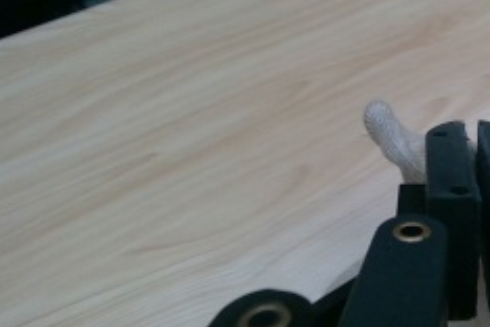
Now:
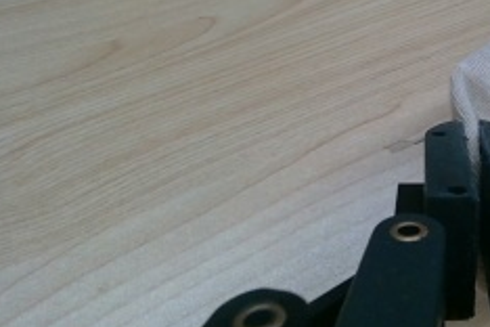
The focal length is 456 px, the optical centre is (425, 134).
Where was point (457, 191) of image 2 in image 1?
on the gripper
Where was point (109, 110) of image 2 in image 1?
[311, 235]
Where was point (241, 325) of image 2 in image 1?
on the gripper
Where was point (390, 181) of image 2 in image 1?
out of view
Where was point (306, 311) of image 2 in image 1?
on the gripper
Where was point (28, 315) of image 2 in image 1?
out of view
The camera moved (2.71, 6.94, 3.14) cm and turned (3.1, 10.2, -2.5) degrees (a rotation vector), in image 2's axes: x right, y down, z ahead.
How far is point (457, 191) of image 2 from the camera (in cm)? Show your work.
Match in image 1: it moves with the camera, so can't triangulate
Depth ≈ 8.1 cm
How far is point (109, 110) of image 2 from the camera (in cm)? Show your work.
Match in image 1: (311, 235)
Lens distortion: small
Corrected for the turn = (311, 235) rotated by (-3.1, -10.2, 2.5) degrees = (212, 261)
Parallax in y = 261 - 110 = 151 px
Pixels from centre = 261 - 134 = 127 px
Depth = (focal length · move down - pixels from centre · move ahead) / parallax = (456 · 6.94 - 127 · 3.14) / 151 = (3164.64 - 398.78) / 151 = 2765.86 / 151 = 18.3 cm
